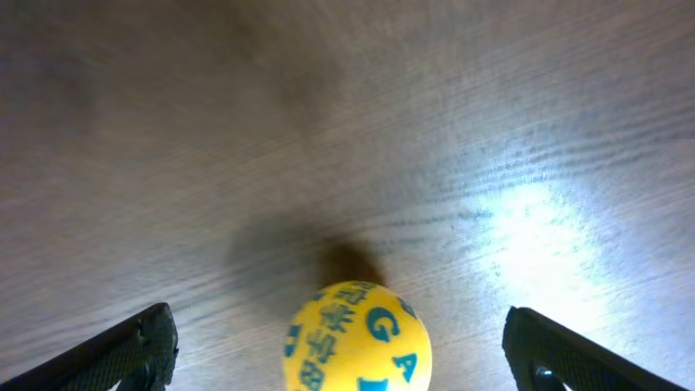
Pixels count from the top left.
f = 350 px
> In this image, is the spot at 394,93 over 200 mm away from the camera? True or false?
false
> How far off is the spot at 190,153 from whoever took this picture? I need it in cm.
15.2
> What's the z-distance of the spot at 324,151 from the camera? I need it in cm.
15.3
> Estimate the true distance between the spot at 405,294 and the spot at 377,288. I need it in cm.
3.9
